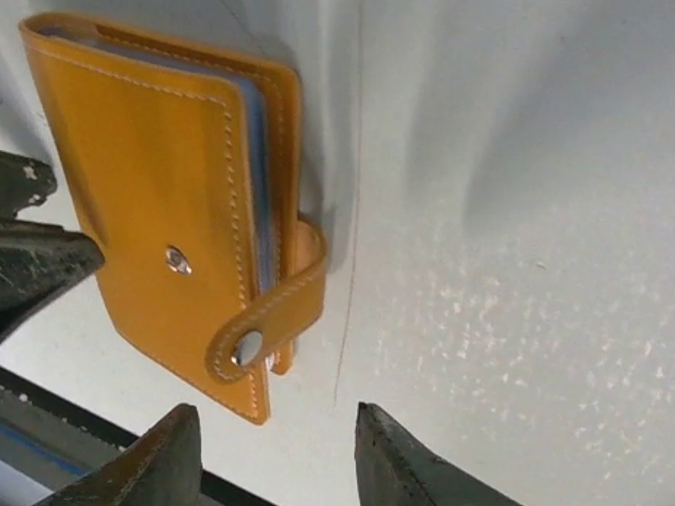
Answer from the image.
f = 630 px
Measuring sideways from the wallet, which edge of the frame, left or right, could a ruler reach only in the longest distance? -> right
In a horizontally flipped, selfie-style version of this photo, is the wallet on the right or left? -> right
